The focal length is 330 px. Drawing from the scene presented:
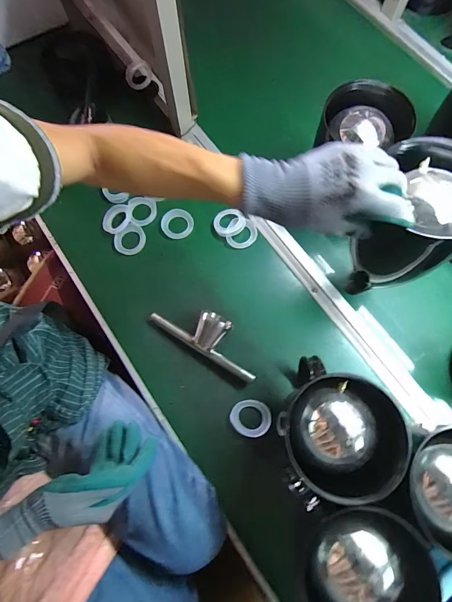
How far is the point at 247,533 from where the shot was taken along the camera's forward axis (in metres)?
0.486

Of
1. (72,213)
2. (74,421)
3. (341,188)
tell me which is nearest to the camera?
(341,188)

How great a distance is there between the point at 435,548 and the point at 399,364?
0.290 m

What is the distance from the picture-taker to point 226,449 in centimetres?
51.4

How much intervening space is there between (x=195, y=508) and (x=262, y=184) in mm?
413

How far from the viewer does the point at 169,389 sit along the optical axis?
545mm

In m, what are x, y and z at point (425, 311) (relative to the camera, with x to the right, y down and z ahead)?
(0.359, 0.019, 0.592)

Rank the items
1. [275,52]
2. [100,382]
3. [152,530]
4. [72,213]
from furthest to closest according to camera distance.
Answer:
[275,52], [72,213], [100,382], [152,530]

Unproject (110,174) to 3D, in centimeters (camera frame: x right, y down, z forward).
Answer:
(-12.5, -13.8, 35.8)

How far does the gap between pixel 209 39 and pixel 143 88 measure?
0.483m

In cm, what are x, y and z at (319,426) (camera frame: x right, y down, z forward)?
(11.1, 14.9, 39.0)

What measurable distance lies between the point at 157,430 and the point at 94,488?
6.21 inches

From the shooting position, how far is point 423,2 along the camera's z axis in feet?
2.371

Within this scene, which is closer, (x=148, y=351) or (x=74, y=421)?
(x=74, y=421)

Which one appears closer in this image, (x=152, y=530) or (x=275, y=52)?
(x=152, y=530)

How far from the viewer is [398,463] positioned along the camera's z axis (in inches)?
13.49

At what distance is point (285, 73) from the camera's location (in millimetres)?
1101

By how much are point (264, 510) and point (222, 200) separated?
0.442m

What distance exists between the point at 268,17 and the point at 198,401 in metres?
1.102

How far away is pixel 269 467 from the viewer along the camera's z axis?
0.494 meters

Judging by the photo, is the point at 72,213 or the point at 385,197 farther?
the point at 72,213

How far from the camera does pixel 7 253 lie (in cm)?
87.1

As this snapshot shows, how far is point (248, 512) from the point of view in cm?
49.1
